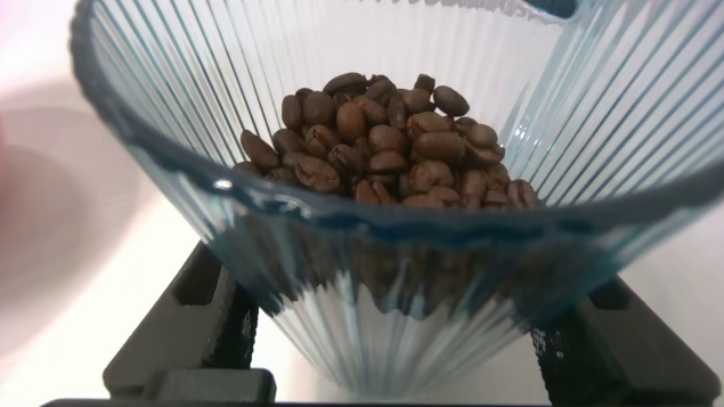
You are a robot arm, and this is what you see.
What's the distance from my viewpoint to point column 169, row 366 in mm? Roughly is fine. 65
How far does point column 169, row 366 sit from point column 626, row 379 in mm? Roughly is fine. 81
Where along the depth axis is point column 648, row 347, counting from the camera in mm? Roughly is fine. 69
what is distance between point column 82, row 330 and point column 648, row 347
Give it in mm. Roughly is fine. 184
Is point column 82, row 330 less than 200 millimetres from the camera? Yep.
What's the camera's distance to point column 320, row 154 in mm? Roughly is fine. 110
